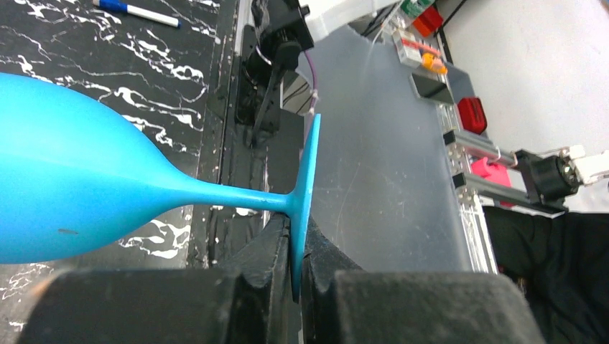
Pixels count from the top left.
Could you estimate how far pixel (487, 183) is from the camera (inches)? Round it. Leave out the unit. 28
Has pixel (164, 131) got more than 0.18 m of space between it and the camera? Yep.
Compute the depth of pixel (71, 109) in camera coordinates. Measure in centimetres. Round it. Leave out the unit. 11
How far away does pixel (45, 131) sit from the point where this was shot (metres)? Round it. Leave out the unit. 0.10
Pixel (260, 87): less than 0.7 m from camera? Yep.
